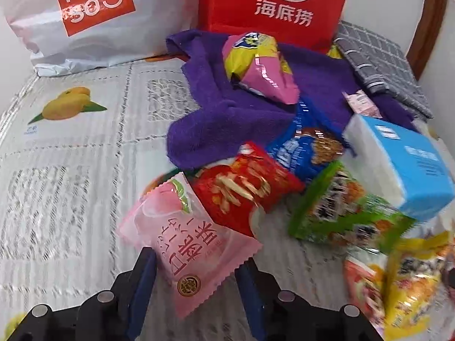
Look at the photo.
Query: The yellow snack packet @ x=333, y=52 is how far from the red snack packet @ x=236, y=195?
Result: About 39.2 cm apart.
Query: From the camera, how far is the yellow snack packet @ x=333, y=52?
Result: I'd estimate 30.1 cm.
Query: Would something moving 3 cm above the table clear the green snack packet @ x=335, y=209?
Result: no
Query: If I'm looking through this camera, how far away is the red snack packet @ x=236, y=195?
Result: Somewhere near 13.5 cm.
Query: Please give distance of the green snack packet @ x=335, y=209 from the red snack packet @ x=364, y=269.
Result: Best guess: 5.7 cm.
